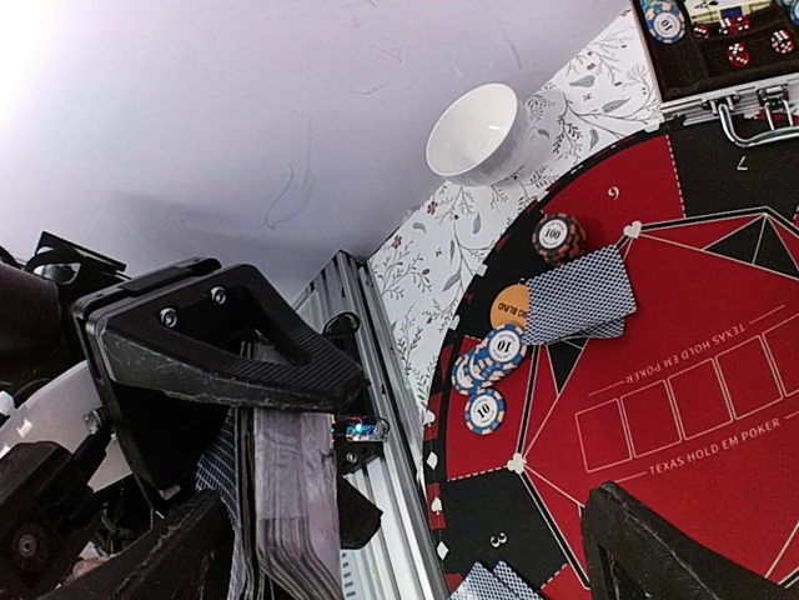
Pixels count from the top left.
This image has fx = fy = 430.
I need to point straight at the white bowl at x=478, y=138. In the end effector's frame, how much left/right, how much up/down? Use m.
0.085 m to the right, 0.058 m up.
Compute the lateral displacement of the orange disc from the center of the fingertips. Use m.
0.097 m to the right.
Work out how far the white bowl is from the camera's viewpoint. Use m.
About 0.440 m.
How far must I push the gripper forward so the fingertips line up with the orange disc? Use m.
About 0.265 m.
